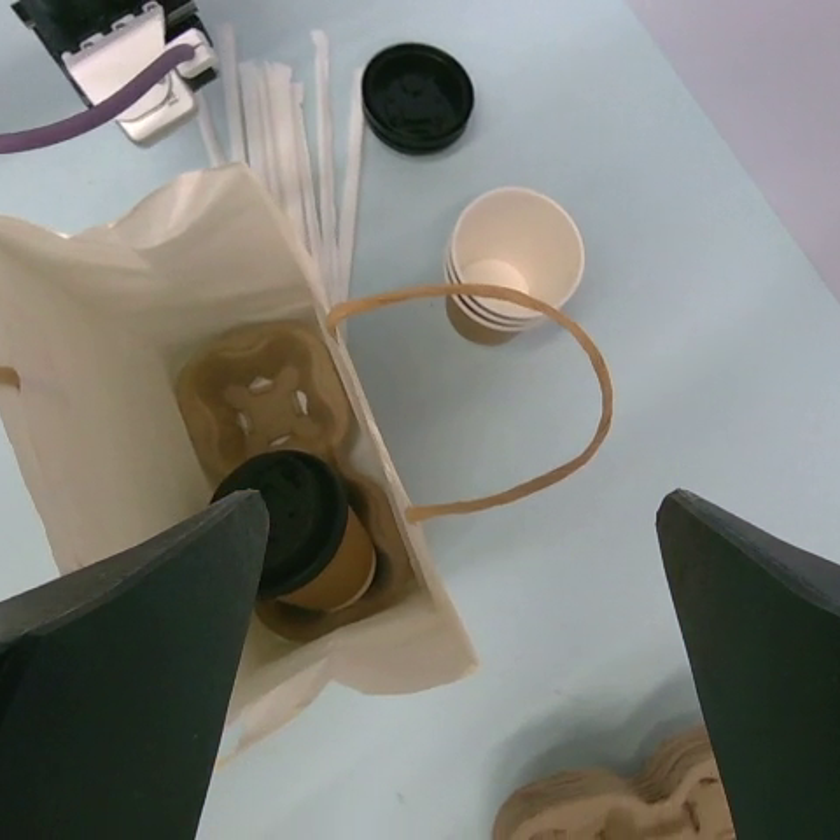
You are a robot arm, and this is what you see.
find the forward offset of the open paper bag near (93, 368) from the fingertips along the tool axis Approximately 15.0 cm.
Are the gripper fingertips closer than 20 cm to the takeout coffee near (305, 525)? no
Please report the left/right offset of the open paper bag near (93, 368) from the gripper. Probably 18.1 cm left.
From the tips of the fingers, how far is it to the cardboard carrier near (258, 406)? It's 39.0 cm.
